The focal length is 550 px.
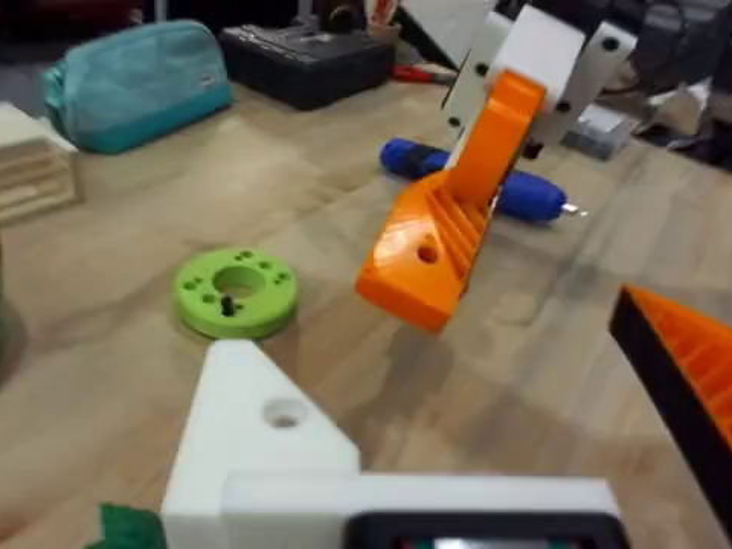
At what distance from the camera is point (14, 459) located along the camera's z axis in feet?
0.94

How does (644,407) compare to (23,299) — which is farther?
(644,407)

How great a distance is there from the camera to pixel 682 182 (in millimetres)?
777

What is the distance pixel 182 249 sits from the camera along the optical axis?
17.96 inches

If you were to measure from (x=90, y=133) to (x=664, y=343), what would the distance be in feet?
1.79

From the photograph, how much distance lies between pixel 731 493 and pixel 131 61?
0.61 metres

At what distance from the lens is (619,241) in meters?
0.61

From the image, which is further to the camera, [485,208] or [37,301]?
[37,301]

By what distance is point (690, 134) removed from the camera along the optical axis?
149.8 centimetres

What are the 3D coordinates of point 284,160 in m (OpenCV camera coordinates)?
(-0.090, -0.126, 0.615)

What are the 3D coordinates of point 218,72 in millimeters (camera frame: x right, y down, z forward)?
(-182, -250, 687)

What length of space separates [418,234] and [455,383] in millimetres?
207

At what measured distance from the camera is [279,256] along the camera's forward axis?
1.552ft

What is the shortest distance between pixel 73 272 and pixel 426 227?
1.018 ft

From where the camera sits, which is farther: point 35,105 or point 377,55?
point 35,105

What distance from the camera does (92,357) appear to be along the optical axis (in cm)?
34.9

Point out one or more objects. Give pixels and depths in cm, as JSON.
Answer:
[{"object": "teal zip pouch", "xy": [136, 84], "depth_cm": 56.9}]

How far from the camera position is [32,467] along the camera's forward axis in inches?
11.21
